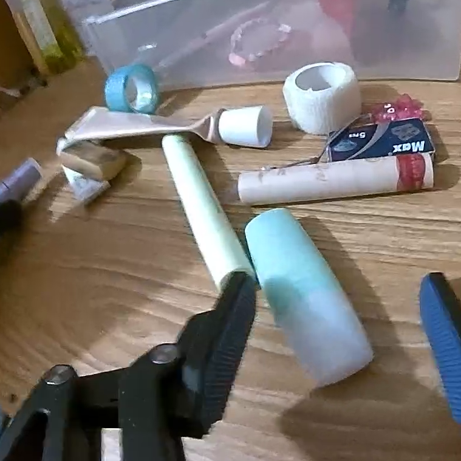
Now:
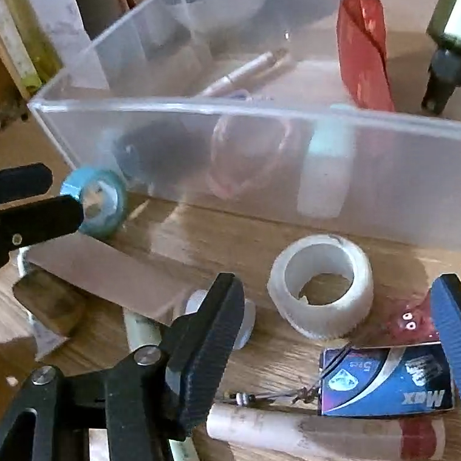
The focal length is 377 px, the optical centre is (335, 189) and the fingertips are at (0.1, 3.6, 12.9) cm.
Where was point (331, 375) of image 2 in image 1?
[335, 143]
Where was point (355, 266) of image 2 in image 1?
[344, 70]
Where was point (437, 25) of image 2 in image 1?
out of view
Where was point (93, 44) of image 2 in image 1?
out of view
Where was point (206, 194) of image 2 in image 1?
[228, 66]
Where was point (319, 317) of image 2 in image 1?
[322, 96]
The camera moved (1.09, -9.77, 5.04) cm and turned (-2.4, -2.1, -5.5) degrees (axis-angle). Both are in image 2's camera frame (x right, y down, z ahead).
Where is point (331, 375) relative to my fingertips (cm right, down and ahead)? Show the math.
In image 1: (335, 143)
Lens distortion: significant, but it mostly cancels in the depth
With the camera's turn undone = (335, 143) rotated by (2.4, 2.1, 5.5) degrees = (354, 128)
Shift in y = 128 - 375 = -247 px
Pixels from centre = 128 - 189 = -61 px
Depth = (focal length * move down - pixels from centre * move ahead) / shift = (377 * (-9.77) - (-61) * 5.04) / (-247) = (-3683.29 - (-307.44)) / (-247) = -3375.85 / (-247) = 13.7 cm
Right of the camera ~ -0.2 cm
Down from the camera ~ 7.5 cm
From the fingertips = (right, down, depth) - fingertips = (-0.2, 7.5, 13.7) - (0.1, 3.6, 12.9) = (-0.3, 3.9, 0.8) cm
Between the fingers? no
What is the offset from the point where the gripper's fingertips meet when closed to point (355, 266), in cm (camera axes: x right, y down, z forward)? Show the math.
In image 1: (344, 70)
Lens distortion: small
With the camera's turn undone = (344, 70) rotated by (2.4, 2.1, 5.5) degrees = (370, 54)
Shift in y = 54 - 266 = -212 px
Pixels from centre = 54 - 189 = -135 px
Depth = (focal length * move down - pixels from centre * move ahead) / shift = (377 * (-9.77) - (-135) * 5.04) / (-212) = (-3683.29 - (-680.4)) / (-212) = -3002.89 / (-212) = 14.2 cm
Right of the camera = (x - centre x) * depth / focal length = (355 - 335) * 14.2 / 377 = 0.8 cm
Down from the camera = (y - centre y) * depth / focal length = (266 - 189) * 14.2 / 377 = 2.9 cm
From the fingertips = (right, down, depth) - fingertips = (0.8, 2.9, 14.2) - (0.1, 3.6, 12.9) = (0.7, -0.7, 1.3) cm
Between the fingers? maybe
